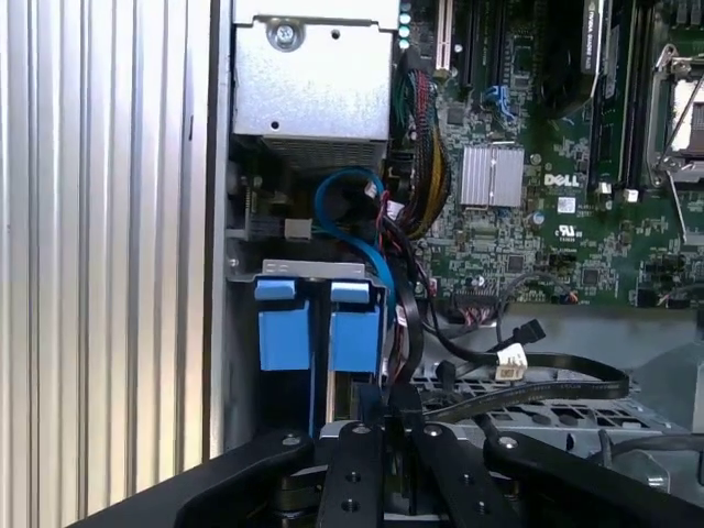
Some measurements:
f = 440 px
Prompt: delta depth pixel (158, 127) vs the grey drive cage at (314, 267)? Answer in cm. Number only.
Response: 14.7

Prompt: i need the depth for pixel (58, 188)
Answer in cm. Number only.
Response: 33.5

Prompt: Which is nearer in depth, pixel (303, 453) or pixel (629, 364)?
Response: pixel (303, 453)

